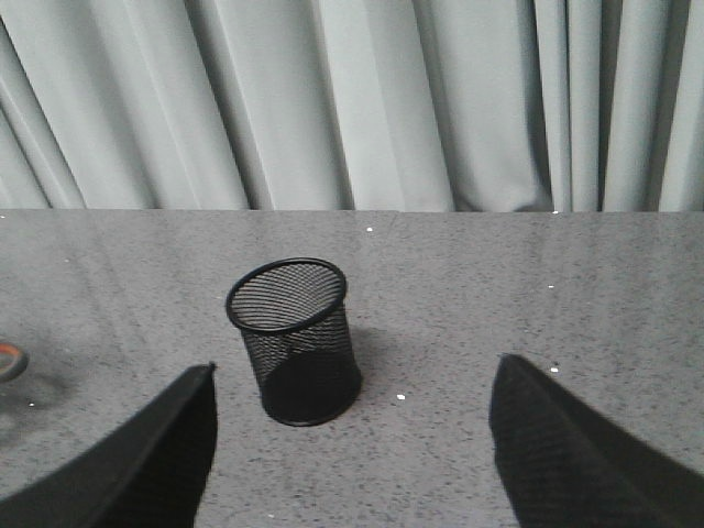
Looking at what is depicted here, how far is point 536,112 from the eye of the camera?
613 mm

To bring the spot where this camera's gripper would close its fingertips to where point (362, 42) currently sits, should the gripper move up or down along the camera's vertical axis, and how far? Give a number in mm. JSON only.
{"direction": "up", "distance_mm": 256}

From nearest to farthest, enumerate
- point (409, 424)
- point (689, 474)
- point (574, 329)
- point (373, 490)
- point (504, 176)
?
1. point (689, 474)
2. point (373, 490)
3. point (409, 424)
4. point (574, 329)
5. point (504, 176)

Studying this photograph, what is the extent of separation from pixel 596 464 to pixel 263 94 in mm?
623

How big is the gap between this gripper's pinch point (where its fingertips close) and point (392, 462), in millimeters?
275

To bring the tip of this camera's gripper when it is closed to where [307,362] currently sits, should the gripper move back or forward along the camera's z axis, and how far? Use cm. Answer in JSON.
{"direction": "forward", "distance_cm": 26.9}

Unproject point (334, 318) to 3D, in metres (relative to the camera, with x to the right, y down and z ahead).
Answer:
(-0.015, 0.046, 0.377)

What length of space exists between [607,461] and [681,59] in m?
0.595

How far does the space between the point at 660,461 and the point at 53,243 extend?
800 millimetres

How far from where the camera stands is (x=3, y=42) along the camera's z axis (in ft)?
2.267

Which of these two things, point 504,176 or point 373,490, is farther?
point 504,176

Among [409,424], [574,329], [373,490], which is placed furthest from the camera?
[574,329]

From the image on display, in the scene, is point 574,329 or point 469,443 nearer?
point 469,443

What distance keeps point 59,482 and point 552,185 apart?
2.074 feet

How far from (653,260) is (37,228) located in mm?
794

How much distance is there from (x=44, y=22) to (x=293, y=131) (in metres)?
0.327

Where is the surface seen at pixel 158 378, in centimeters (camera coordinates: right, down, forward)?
(-17.3, 11.1, 47.4)

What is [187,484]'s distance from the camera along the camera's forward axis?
9.4cm

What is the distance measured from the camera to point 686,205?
0.599 metres

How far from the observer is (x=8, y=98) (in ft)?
2.418

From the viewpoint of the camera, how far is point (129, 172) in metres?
0.768

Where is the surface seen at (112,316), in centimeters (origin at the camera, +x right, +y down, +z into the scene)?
(-25.4, 6.6, 56.6)

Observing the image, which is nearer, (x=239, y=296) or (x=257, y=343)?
(x=257, y=343)

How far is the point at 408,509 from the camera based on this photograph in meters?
0.337

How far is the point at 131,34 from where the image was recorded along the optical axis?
662 mm

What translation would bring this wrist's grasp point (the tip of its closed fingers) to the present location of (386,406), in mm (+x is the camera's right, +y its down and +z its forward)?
(22, 86, 294)

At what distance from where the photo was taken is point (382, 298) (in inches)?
20.85
